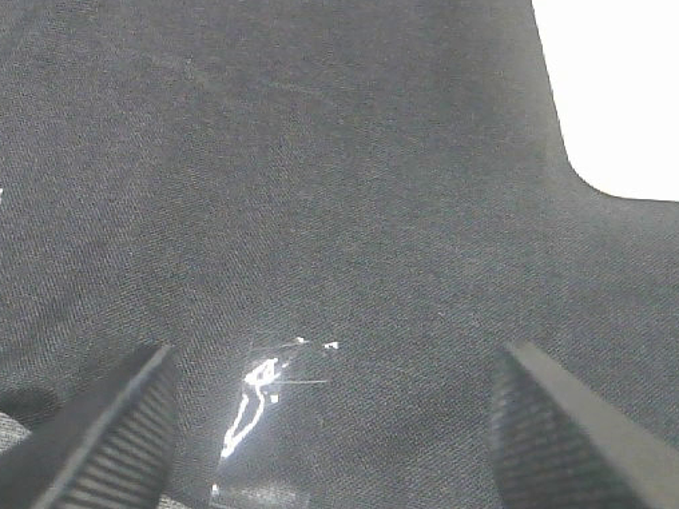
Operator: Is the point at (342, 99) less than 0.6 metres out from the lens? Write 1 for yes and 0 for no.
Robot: 1
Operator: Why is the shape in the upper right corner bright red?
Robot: It's white, not red.
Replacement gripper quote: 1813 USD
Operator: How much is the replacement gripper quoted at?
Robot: The replacement gripper is quoted at 1813 USD.
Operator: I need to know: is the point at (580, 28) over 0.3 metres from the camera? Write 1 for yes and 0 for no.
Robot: 1
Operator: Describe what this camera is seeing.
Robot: The view is mostly dark grey or black woven cloth, with a plain white shape with a rounded corner at the upper right. Two blurry, ridged gripper fingers reach in from the bottom corners, and something clear and shiny catches the light between them.
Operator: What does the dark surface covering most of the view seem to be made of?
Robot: Woven fabric
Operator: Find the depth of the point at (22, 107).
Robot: 0.417 metres.
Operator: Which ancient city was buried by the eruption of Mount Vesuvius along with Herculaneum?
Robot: Pompeii
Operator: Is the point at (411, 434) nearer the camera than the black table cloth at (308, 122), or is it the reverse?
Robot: The point at (411, 434).
